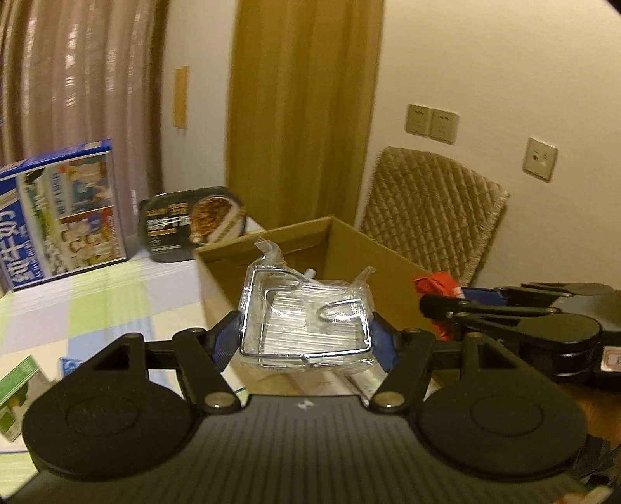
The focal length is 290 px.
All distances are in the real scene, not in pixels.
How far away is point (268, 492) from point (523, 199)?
2.621 ft

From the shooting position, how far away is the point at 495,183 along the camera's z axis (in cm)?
59.5

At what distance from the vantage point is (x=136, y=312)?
383mm

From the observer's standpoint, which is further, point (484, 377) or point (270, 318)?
point (270, 318)

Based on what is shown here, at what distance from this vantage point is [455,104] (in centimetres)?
65.2

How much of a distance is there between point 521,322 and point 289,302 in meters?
0.13

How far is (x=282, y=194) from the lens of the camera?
0.80 metres

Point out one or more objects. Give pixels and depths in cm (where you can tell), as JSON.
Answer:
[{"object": "green box", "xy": [16, 392]}, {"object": "blue milk carton box", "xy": [62, 217], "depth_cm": 36.9}, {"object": "open cardboard box", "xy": [349, 240], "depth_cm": 41.2}, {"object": "checked tablecloth", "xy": [117, 295], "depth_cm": 40.6}, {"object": "black ready-meal tray", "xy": [194, 221], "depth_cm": 50.6}]

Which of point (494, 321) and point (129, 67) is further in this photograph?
point (129, 67)

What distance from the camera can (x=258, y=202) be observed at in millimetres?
764

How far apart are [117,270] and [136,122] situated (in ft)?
3.16

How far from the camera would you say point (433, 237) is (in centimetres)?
74.5

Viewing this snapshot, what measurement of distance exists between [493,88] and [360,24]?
0.44 m

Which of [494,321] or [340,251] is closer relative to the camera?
[494,321]

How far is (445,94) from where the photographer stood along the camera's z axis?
2.182 ft

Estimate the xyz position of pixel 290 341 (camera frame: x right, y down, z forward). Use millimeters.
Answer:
(-7, 48, 143)

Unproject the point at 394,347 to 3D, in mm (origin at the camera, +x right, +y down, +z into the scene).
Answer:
(36, 41, 108)

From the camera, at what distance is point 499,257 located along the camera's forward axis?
0.67 m
